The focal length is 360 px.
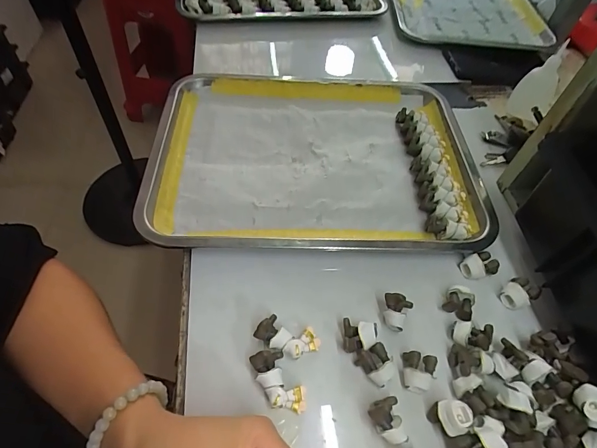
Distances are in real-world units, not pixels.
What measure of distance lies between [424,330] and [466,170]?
0.207 meters

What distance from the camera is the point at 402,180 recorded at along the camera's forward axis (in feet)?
1.308

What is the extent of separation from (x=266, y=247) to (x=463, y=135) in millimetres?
299

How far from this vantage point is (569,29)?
62.3cm

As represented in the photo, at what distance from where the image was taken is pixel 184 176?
0.384 m

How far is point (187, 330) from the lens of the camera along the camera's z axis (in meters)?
0.300

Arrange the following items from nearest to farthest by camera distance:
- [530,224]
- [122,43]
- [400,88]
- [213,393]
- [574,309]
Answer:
[213,393] < [574,309] < [530,224] < [400,88] < [122,43]

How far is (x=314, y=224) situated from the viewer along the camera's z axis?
14.19 inches

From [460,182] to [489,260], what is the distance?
0.098 metres

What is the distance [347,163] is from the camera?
15.73 inches

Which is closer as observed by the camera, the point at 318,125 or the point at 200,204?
the point at 200,204

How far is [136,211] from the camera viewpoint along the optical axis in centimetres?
32.9

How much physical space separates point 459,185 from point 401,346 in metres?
0.190

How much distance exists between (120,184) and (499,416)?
147.3 cm

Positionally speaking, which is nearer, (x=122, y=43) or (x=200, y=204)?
(x=200, y=204)

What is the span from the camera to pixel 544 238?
1.231 feet

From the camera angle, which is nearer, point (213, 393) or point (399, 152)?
point (213, 393)

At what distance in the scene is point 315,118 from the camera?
17.56 inches

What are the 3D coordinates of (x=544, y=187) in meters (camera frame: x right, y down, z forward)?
(0.230, -0.034, 0.340)

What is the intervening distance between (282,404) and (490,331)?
0.178 m

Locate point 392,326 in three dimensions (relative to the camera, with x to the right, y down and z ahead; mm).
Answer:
(78, 84, 299)

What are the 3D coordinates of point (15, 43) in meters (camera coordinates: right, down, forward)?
(-1.406, -0.898, 1.800)

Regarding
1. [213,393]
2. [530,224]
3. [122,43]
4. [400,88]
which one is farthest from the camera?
[122,43]
